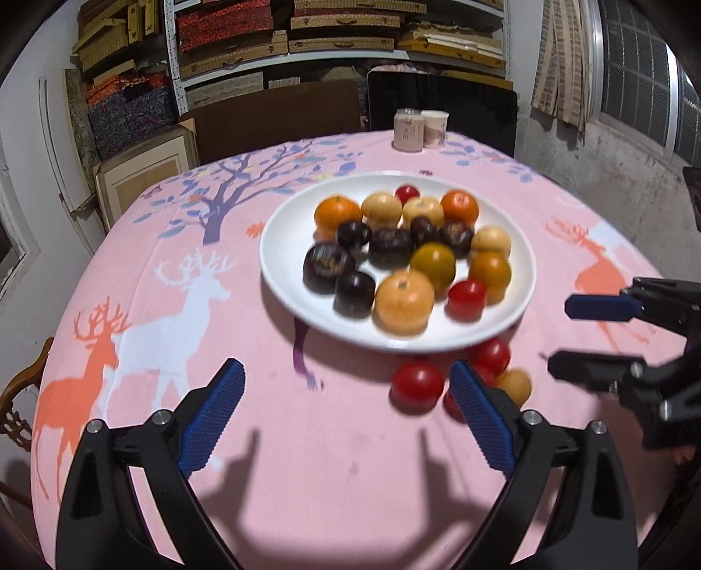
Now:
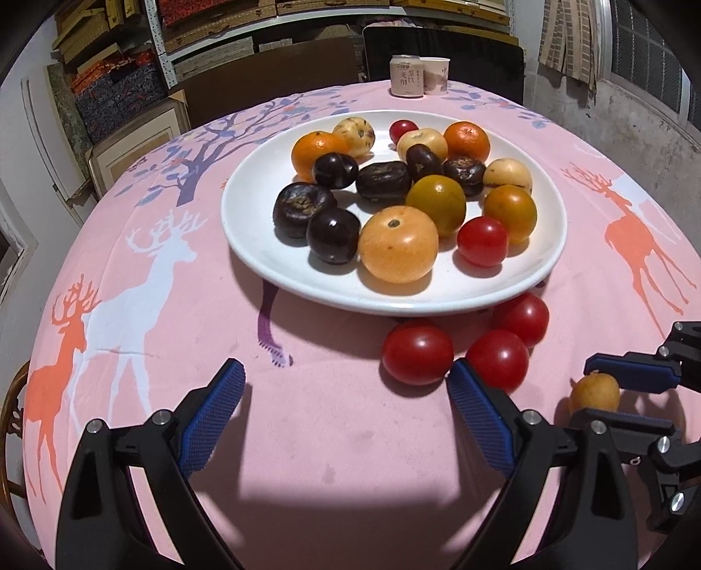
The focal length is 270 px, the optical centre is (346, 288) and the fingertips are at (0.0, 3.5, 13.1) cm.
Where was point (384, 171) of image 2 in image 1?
[392, 237]
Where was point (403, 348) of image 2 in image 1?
[407, 379]
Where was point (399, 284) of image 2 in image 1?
[404, 330]
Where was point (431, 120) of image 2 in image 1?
[430, 184]
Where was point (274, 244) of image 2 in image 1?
[304, 291]
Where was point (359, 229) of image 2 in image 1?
[374, 288]
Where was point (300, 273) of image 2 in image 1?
[327, 317]
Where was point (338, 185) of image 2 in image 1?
[356, 247]
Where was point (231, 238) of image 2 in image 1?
[273, 285]
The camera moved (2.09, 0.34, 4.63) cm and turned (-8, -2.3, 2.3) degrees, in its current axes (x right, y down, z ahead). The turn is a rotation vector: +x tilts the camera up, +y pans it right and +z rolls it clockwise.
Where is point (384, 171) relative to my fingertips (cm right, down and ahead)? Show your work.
Same point in image 1: (392, 237)
Lens distortion: too large to triangulate
Estimated depth ≈ 17.4 cm
Right of the camera ≈ 2.7 cm
Down from the camera ≈ -8.2 cm
From the fingertips = (right, down, depth) - fingertips = (2.7, -8.2, 17.4) - (0.0, 3.5, 13.1) = (2.7, -11.7, 4.3) cm
Between the fingers? no
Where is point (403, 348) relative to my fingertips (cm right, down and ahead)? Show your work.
Same point in image 1: (407, 379)
Lens distortion: too large to triangulate
Estimated depth ≈ 10.6 cm
Right of the camera = (x - centre x) · depth / focal length = (403 - 346) · 10.6 / 270 = 2.2 cm
Down from the camera = (y - centre y) · depth / focal length = (348 - 288) · 10.6 / 270 = 2.4 cm
From the fingertips = (right, down, depth) - fingertips = (2.2, 2.4, 10.6) - (0.0, 3.5, 13.1) = (2.2, -1.1, -2.5) cm
Between the fingers? maybe
